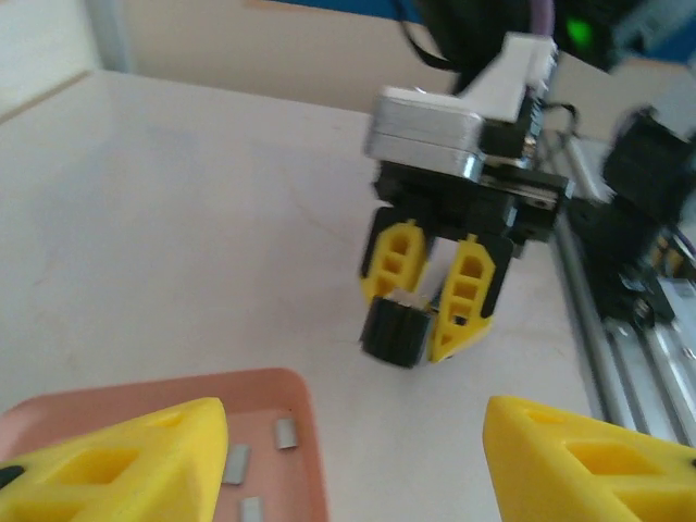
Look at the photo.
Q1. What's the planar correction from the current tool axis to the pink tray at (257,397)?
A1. Shift 6.6cm left and 14.0cm down.

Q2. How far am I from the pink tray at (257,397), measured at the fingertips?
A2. Something like 21.8cm.

